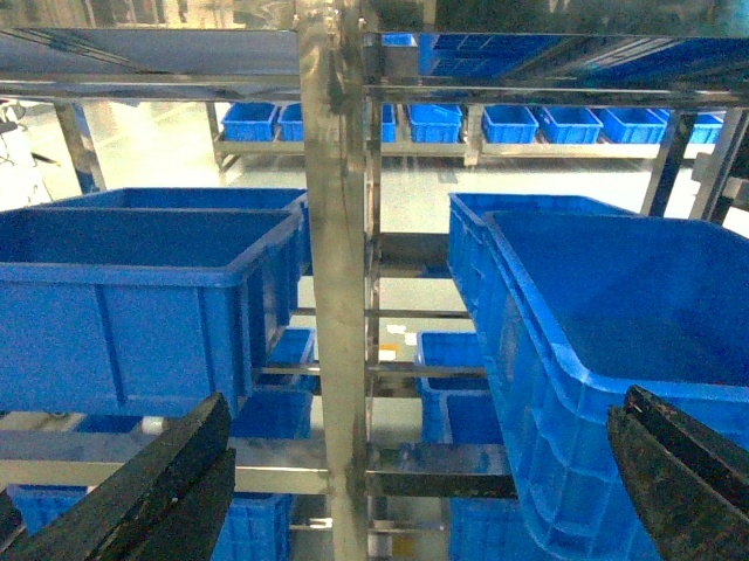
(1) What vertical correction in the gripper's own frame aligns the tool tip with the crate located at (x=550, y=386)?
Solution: 162 mm down
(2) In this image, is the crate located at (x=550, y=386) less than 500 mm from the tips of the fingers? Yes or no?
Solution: yes
